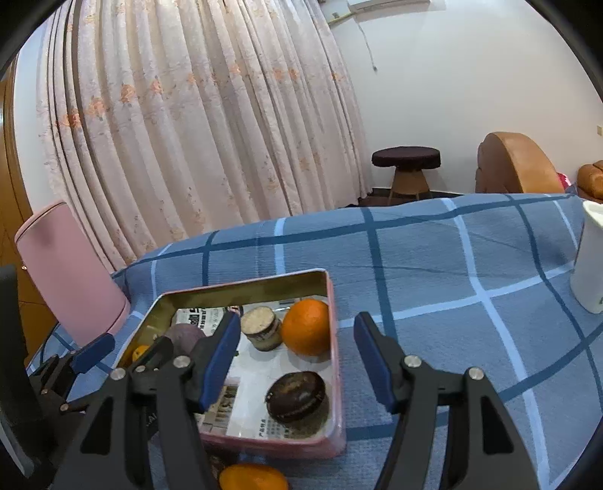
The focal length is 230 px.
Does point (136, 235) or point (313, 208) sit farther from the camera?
Point (313, 208)
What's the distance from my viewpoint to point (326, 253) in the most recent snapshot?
24.5 cm
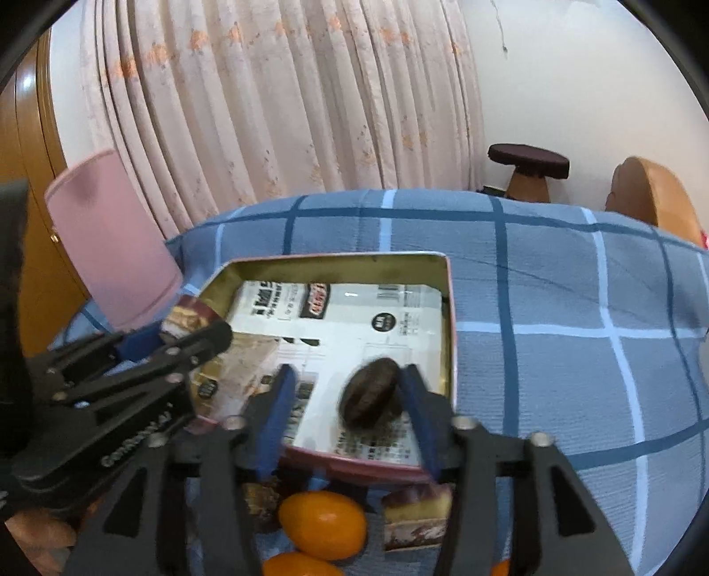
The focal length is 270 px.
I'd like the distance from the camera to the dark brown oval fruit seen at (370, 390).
11.8 cm
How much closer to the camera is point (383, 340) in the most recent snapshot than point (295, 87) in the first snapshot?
115.2 cm
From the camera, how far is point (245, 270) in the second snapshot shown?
24.6 cm
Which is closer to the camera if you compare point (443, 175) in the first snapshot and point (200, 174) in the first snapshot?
Point (200, 174) in the first snapshot
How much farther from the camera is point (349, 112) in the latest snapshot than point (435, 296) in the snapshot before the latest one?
82.0 cm
